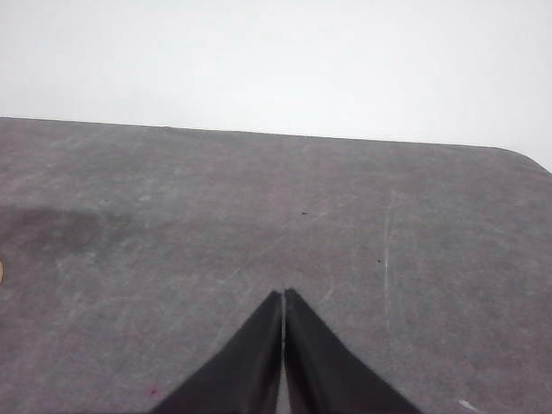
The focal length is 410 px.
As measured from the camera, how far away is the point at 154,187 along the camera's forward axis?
1.678 feet

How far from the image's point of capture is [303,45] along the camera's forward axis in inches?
25.55

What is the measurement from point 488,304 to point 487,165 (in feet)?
1.176

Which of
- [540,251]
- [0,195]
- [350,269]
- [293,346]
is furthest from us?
[0,195]

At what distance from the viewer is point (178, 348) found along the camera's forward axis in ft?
0.937

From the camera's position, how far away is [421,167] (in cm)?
60.9

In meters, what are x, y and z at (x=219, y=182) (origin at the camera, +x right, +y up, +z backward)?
(-0.073, 0.031, -0.531)

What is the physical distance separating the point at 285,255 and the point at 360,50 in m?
0.409

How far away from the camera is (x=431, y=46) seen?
2.083ft

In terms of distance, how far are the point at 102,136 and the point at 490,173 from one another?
600 mm

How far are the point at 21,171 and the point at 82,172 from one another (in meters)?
0.075

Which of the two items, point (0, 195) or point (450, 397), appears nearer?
point (450, 397)

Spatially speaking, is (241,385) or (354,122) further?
(354,122)

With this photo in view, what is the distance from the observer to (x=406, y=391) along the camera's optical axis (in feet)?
0.855

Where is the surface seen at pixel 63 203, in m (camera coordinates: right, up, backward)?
(-0.236, 0.004, -0.462)

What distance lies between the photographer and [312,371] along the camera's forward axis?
7.9 centimetres

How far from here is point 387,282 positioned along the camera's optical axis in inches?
14.13

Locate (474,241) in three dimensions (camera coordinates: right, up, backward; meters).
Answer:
(0.207, -0.036, -0.427)

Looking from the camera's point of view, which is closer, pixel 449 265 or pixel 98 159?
pixel 449 265

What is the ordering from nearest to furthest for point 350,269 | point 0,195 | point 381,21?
point 350,269 < point 0,195 < point 381,21

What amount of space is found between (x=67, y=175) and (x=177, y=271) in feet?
0.865

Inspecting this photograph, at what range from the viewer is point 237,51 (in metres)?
0.661

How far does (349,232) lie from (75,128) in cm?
51.7
